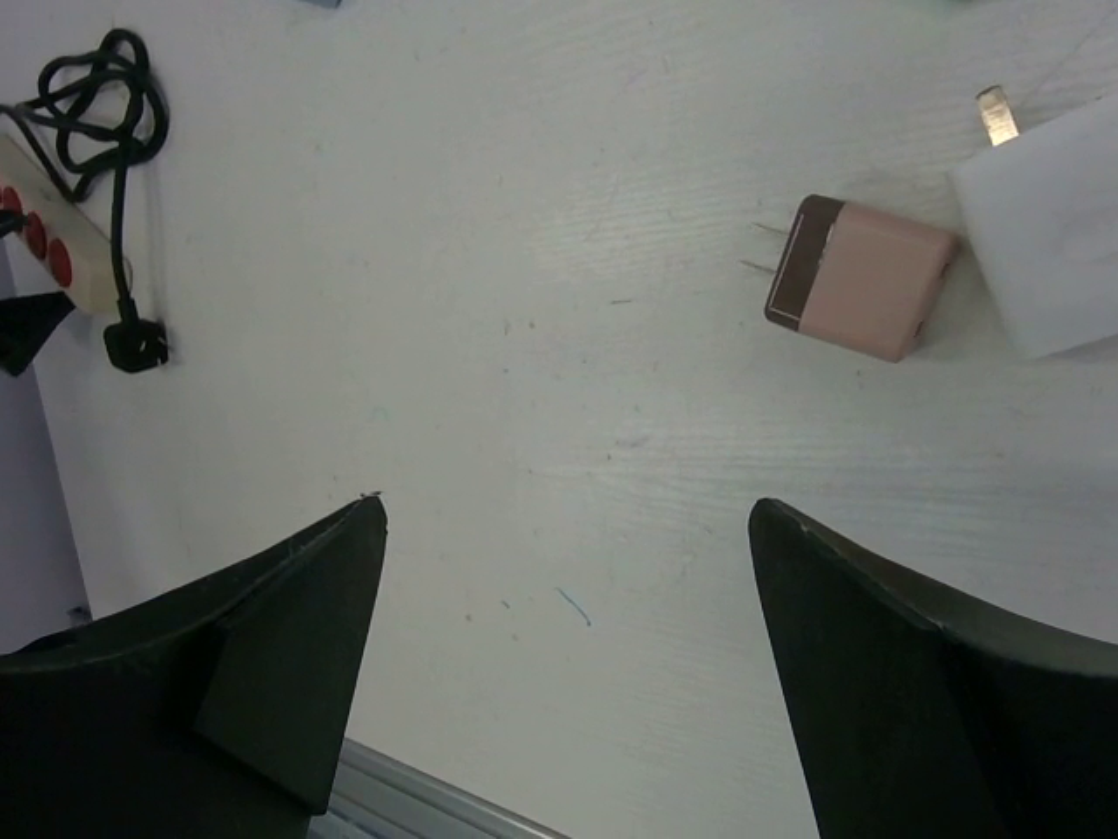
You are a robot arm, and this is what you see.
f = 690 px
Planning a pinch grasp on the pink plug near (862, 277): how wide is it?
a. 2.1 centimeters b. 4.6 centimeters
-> b. 4.6 centimeters
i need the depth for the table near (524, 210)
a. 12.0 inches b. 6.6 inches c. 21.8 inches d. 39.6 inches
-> a. 12.0 inches
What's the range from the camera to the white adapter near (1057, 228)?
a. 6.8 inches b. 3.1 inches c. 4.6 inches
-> a. 6.8 inches
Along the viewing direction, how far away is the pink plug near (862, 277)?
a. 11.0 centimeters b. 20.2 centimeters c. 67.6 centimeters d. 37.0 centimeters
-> b. 20.2 centimeters
